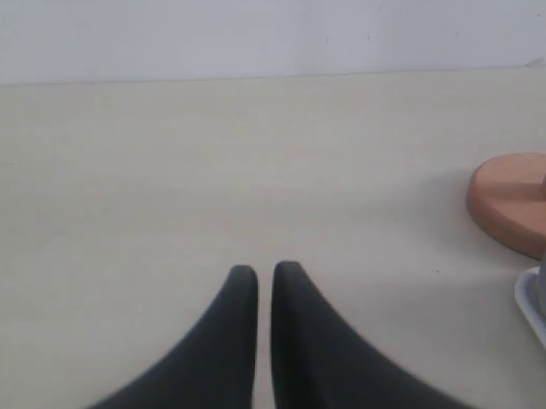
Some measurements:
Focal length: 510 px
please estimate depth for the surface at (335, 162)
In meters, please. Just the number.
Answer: 0.478
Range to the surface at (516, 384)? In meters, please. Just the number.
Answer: 0.290
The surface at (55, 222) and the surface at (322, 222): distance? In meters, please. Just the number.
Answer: 0.217
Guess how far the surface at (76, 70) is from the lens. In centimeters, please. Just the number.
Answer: 62.7
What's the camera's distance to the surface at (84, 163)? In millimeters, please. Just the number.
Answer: 487
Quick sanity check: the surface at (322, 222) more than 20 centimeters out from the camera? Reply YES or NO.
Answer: YES
